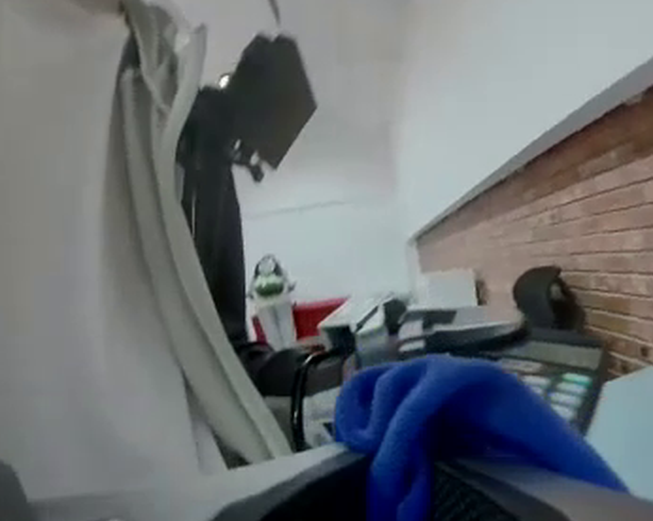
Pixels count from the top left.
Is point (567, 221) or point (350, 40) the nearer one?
Point (567, 221)
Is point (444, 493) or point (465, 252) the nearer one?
Point (444, 493)
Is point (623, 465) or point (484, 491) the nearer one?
Point (484, 491)
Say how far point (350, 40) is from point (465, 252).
215.8 cm
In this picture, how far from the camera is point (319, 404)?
23.7 cm
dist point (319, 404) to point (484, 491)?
20.3 cm
